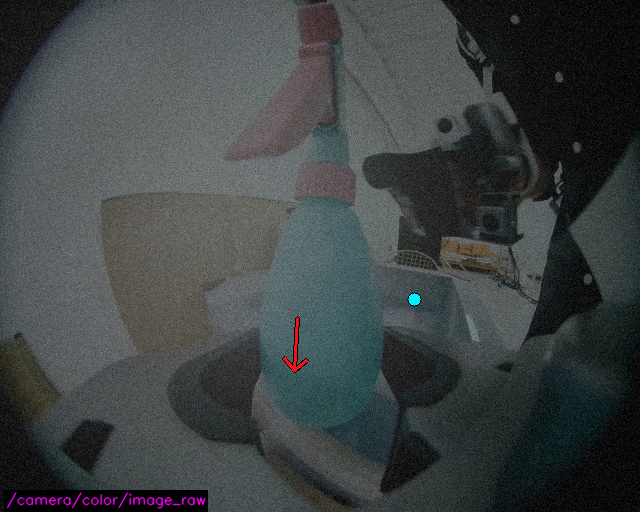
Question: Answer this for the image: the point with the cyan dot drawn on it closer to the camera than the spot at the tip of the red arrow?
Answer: No.

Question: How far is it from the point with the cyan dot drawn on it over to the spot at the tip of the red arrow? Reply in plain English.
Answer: As the crow flies, the point with the cyan dot drawn on it to the spot at the tip of the red arrow is 0.479 m.

